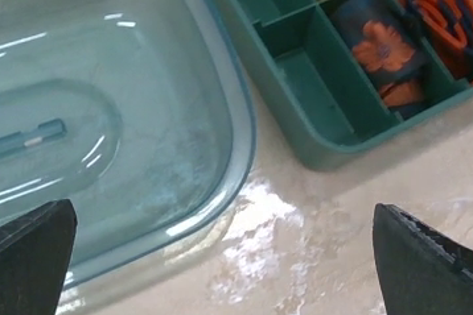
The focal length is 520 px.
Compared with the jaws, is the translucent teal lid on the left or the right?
Left.
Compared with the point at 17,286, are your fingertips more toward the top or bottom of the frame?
Top.
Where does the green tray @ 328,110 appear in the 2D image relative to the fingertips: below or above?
Above.
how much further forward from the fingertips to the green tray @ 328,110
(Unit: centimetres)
21.9 cm.
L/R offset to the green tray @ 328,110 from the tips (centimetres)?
Right by 7.5 cm.
